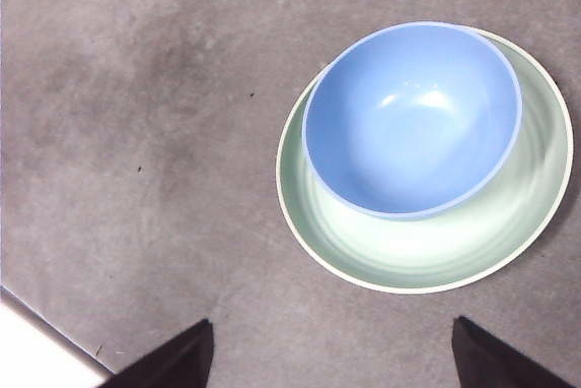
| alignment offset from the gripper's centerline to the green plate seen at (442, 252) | right: 7.4 centimetres and down: 5.8 centimetres |
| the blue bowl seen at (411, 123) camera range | 35.2 centimetres |
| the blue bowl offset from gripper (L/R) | right: 6.0 centimetres |
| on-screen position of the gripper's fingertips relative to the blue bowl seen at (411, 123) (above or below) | below |
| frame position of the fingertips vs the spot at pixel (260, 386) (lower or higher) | higher |
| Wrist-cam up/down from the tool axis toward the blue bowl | up |
